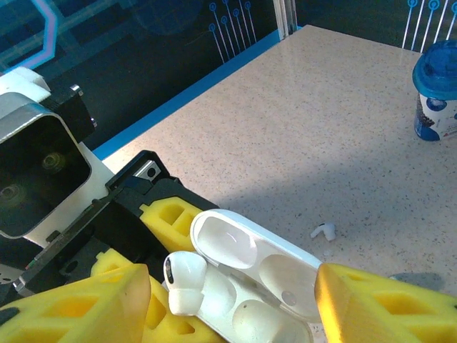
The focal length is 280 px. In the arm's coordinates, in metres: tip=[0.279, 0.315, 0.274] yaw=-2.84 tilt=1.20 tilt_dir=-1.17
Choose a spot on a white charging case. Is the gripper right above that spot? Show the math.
White charging case: at (259, 300)
Going straight down, the gripper lands at: (243, 291)
Gap right in the picture ≈ 0.005 m
Gap up in the picture ≈ -0.003 m
Picture right, in the arm's axes = (cos(yaw), sin(yaw)) = (cos(-2.84), sin(-2.84)) = (-0.955, -0.297)
Picture up, in the arm's axes = (-sin(yaw), cos(yaw)) = (0.297, -0.955)
Move = gap right * picture right + gap up * picture up = 0.005 * (-0.955, -0.297) + (-0.003) * (0.297, -0.955) = (-0.006, 0.001) m
Target = tip + move = (0.279, 0.315) + (-0.006, 0.001) = (0.273, 0.316) m
Length of the move = sqrt((-0.006)^2 + 0.001^2) = 0.006 m
Lined up (within 0.02 m)? 0.006 < 0.02, so yes
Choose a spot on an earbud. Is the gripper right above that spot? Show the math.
Earbud: at (184, 267)
Going straight down, the gripper lands at: (243, 291)
Gap right in the picture ≈ -0.021 m
Gap up in the picture ≈ 0.007 m
Picture right, in the arm's axes = (cos(yaw), sin(yaw)) = (cos(-2.84), sin(-2.84)) = (-0.955, -0.297)
Picture up, in the arm's axes = (-sin(yaw), cos(yaw)) = (0.297, -0.955)
Move = gap right * picture right + gap up * picture up = -0.021 * (-0.955, -0.297) + 0.007 * (0.297, -0.955) = (0.022, 0.000) m
Target = tip + move = (0.279, 0.315) + (0.022, 0.000) = (0.301, 0.315) m
Length of the move = sqrt(0.022^2 + 0.000^2) = 0.022 m
Lined up (within 0.02 m)? 0.022 >= 0.02, so no
